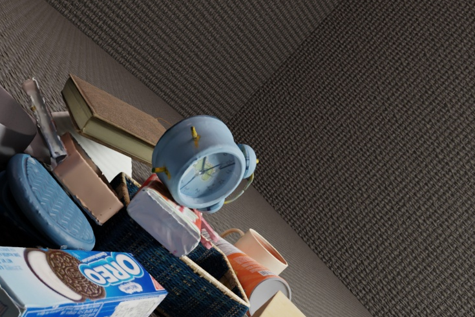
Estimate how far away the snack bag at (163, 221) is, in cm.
62.5
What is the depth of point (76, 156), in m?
0.609
